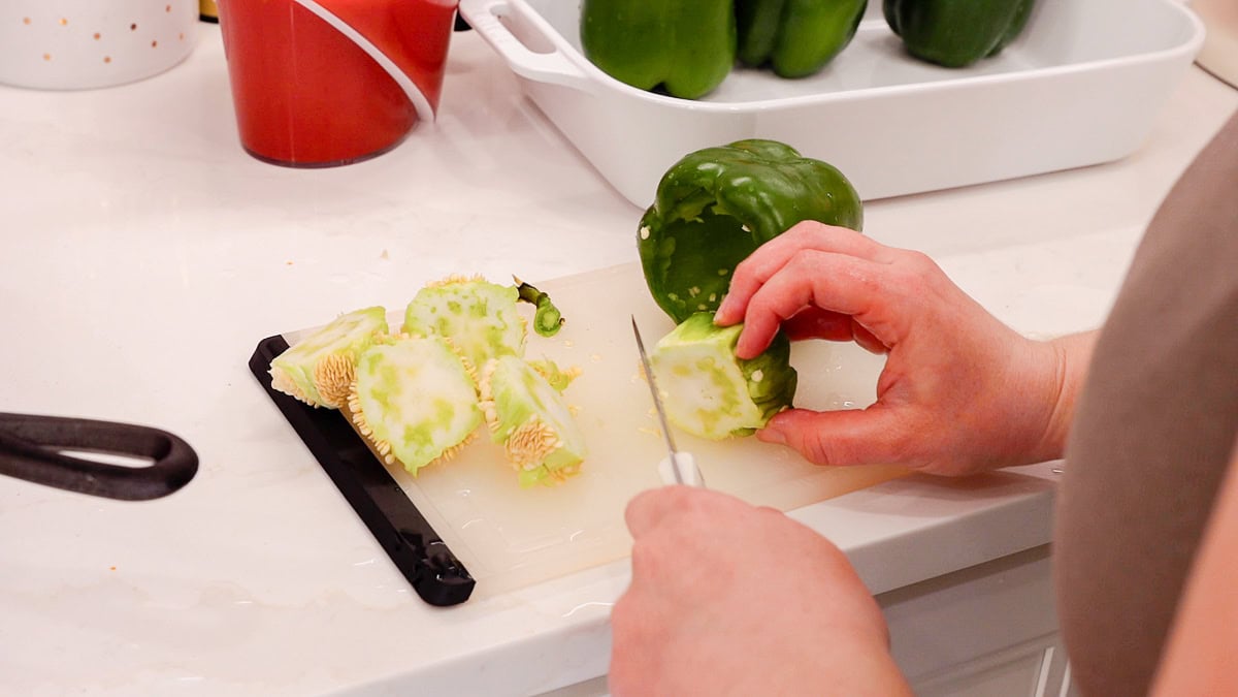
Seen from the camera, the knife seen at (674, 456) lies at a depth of 818 mm.
